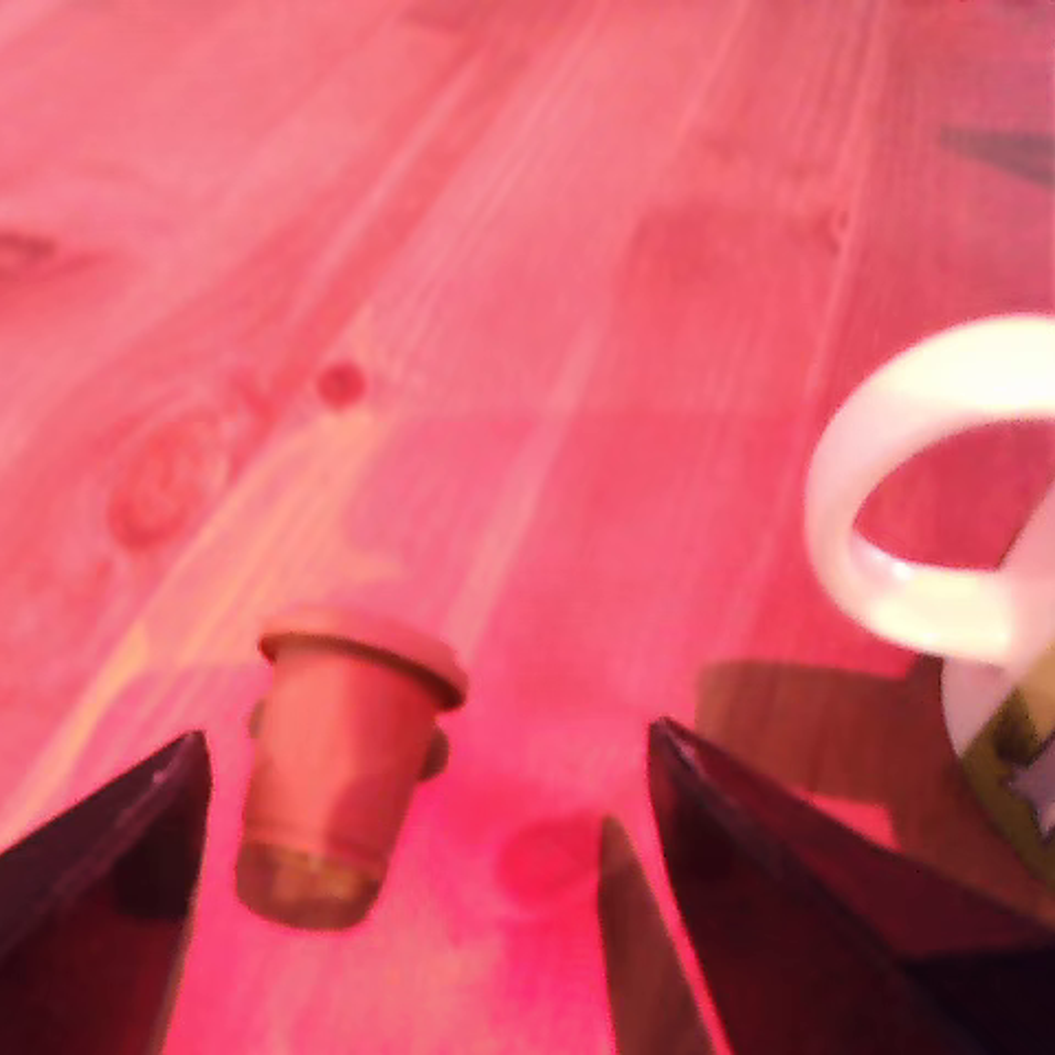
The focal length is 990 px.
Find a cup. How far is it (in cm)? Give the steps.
Pixel: (361, 682)
Opposite edges: (336, 927), (368, 614)
Apparent span = √((368 − 336)² + (927 − 614)²) = 315 px
True span ≈ 4.2 cm
Distance from the camera = focal length × true span ÷ apparent span = 990 × 4.2 ÷ 315 = 13.2 cm
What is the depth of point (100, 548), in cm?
17.3
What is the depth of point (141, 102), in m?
0.265
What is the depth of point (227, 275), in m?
0.221
